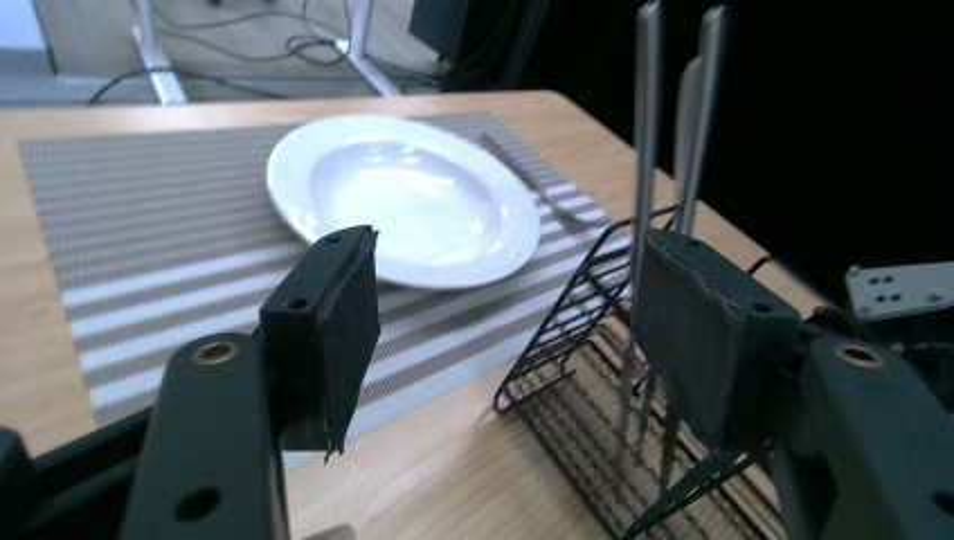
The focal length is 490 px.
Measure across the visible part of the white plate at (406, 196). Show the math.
Physical size: about 20.5 cm
Edges: (269, 157), (536, 246)
Size in the image = sqrt((536 - 269)^2 + (246 - 157)^2) = 281 px
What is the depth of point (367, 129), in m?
0.427
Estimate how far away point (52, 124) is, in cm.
35.6
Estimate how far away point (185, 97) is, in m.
1.554
